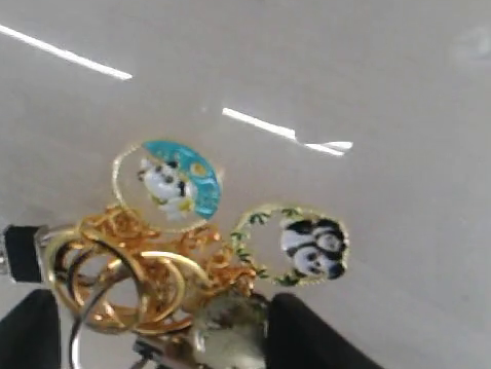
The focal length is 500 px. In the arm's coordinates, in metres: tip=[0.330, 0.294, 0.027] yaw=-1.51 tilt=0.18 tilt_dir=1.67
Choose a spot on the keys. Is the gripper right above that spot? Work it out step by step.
Keys: at (153, 266)
Spot straight below the gripper: (168, 327)
Error right in the image ≈ -0.005 m
Error up in the image ≈ 0.012 m
Image right, in the arm's axes = (cos(yaw), sin(yaw)) = (cos(-1.51), sin(-1.51)) = (0.061, -0.998)
Image up, in the arm's axes = (-sin(yaw), cos(yaw)) = (0.998, 0.061)
Move = error right × image right + error up × image up = -0.005 × (0.061, -0.998) + 0.012 × (0.998, 0.061) = (0.012, 0.006) m
Target = tip + move = (0.330, 0.294) + (0.012, 0.006) = (0.342, 0.300) m
Length of the move = √(0.012² + 0.006²) = 0.013 m
Lined up (within 0.02 m)? 0.013 < 0.02, so yes
